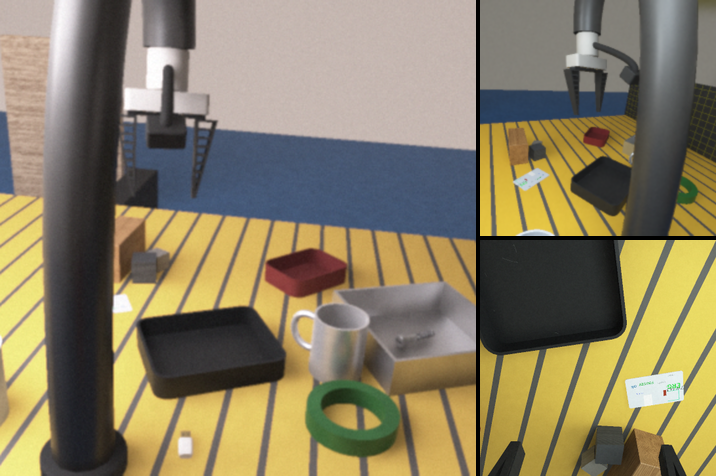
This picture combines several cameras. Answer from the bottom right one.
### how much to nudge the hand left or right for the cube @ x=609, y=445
right: 0.011 meters

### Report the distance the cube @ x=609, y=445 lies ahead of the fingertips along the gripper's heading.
about 0.136 meters

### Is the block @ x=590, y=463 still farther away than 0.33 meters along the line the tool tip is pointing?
no

